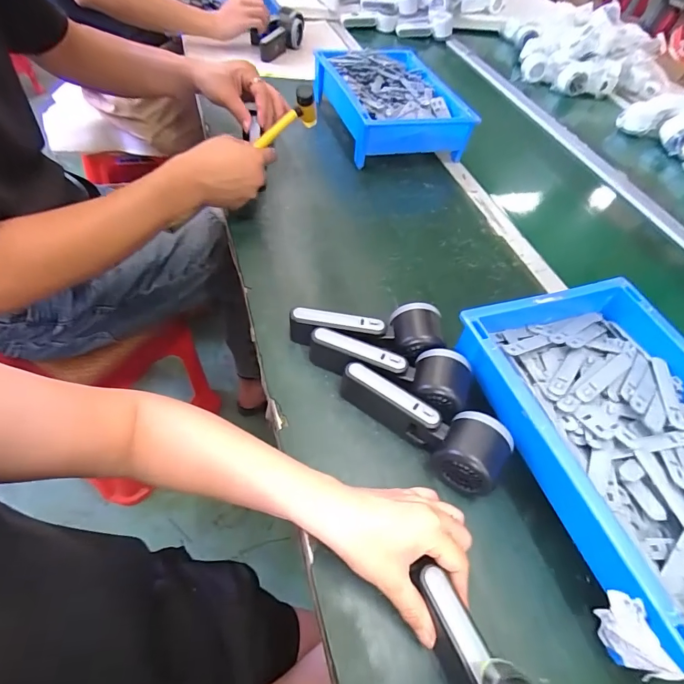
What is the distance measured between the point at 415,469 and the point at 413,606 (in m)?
0.120

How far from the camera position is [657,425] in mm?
355

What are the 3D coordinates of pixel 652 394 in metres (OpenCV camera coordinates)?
(0.291, 0.050, 0.382)

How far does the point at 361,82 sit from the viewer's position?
29.82 inches

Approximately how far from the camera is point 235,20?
2.865ft

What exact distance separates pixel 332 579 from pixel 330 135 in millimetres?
753

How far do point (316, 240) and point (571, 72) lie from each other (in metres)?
0.987

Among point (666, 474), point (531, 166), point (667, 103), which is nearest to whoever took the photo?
point (666, 474)

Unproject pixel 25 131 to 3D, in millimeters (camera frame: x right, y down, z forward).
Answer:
(-451, -300, 580)

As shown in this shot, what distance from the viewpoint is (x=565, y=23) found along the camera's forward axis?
1216mm

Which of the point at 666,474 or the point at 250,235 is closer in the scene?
the point at 666,474

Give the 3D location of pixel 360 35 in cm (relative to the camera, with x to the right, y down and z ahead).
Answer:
(5.3, -89.1, 118.6)

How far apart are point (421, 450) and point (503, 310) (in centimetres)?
16.3

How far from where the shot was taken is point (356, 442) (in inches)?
15.59

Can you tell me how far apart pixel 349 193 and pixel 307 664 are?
0.628 meters

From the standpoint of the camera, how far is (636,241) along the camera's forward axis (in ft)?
5.305

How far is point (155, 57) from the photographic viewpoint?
626 millimetres

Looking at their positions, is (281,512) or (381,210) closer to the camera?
(281,512)

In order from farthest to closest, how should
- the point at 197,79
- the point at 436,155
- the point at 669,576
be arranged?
the point at 436,155 → the point at 197,79 → the point at 669,576

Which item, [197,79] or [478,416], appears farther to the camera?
[197,79]

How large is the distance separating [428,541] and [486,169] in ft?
6.150

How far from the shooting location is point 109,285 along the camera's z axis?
1.983 feet

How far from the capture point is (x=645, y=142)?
976 millimetres
